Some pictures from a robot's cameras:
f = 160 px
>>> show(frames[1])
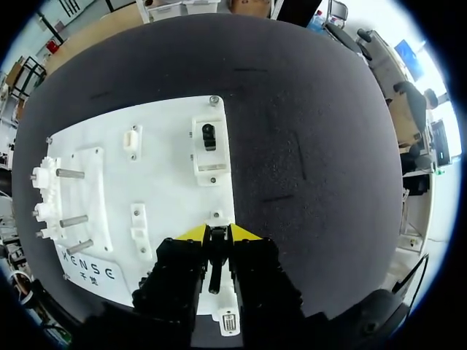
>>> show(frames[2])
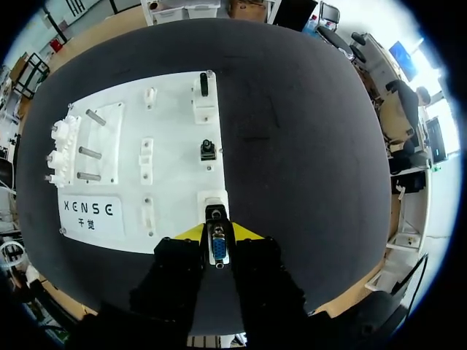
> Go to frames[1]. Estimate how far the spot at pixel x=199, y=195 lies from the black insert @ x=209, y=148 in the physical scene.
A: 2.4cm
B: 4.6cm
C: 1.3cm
B
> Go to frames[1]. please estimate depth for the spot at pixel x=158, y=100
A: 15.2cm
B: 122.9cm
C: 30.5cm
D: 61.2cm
A
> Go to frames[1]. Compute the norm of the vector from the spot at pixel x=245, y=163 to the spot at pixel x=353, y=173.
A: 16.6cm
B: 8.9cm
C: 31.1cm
A
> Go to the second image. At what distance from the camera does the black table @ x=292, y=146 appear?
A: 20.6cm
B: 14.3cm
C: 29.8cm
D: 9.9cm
A
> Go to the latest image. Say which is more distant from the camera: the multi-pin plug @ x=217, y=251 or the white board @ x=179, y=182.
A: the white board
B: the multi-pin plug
A
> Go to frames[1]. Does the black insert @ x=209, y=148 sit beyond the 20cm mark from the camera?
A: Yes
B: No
B
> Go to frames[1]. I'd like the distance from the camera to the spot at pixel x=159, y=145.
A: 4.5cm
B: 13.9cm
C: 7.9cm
B
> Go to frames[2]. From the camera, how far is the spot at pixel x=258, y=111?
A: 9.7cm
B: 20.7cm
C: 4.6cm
B
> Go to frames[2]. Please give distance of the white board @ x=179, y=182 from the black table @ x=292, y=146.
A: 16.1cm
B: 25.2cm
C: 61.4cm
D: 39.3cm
A
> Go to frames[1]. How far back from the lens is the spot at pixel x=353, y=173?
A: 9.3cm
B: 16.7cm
B
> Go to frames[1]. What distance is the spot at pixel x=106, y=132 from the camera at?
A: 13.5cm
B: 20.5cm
A
